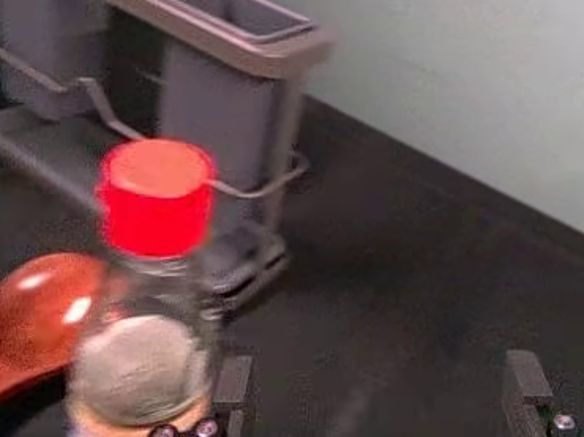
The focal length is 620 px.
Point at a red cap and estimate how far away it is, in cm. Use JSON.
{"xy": [153, 190], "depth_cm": 16.0}
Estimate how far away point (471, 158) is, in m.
0.880
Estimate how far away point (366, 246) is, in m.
0.441
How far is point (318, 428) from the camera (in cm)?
31.4
